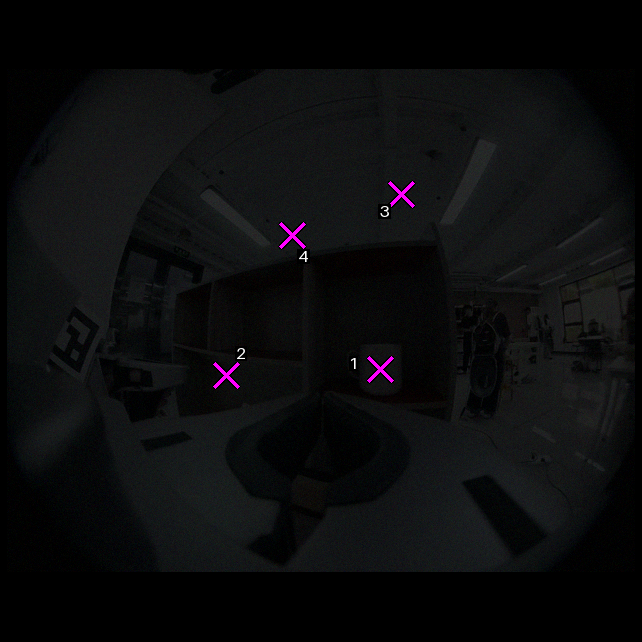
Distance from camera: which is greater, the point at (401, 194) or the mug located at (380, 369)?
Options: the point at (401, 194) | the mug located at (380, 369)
the point at (401, 194)
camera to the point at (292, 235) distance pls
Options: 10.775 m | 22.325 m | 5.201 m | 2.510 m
2.510 m
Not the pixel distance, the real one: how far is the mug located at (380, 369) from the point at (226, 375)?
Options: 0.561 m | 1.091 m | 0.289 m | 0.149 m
0.561 m
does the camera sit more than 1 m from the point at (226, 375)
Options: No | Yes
No
